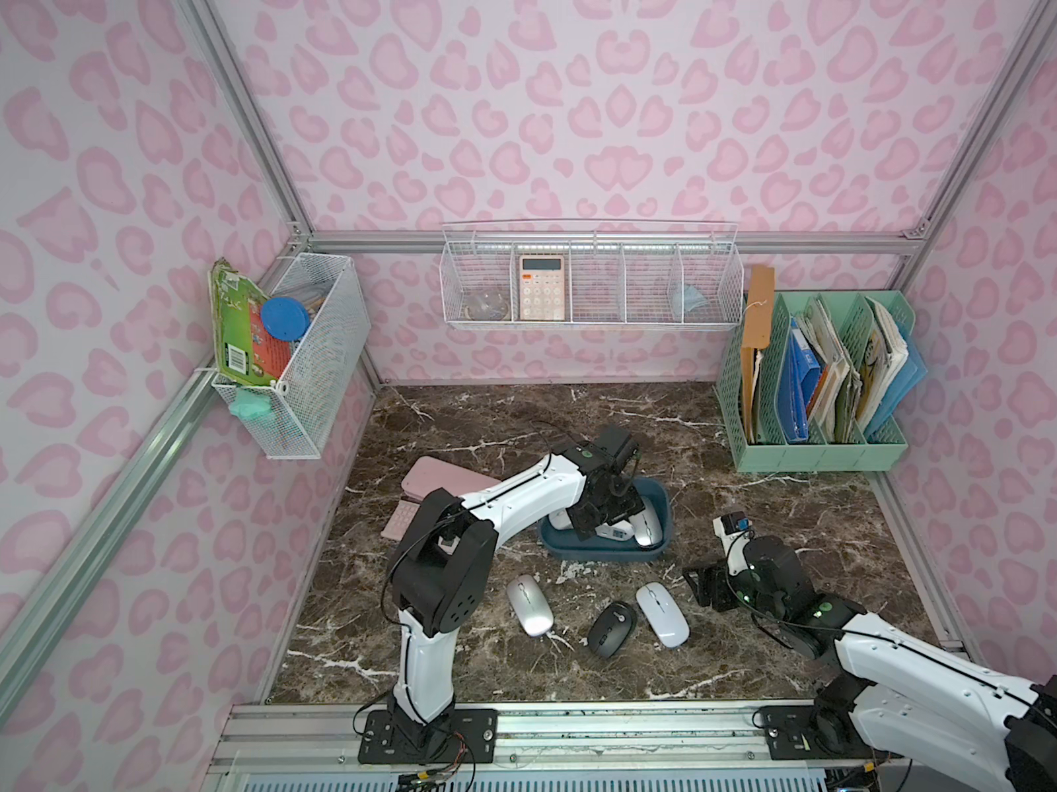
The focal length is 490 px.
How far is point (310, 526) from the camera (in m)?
1.00
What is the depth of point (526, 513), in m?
0.57
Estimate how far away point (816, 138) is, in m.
0.85
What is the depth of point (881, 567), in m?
0.92
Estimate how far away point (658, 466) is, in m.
1.07
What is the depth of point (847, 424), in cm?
99.0
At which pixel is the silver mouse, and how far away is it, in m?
(531, 606), 0.860 m
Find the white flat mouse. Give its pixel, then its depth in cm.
(660, 607), 85.3 cm
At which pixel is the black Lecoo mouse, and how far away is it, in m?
(609, 631), 0.834 m
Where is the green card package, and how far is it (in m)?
(246, 354), 0.707 m
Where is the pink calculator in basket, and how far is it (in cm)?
(542, 288), 96.1 cm
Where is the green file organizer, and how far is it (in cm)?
(811, 381), 96.6 cm
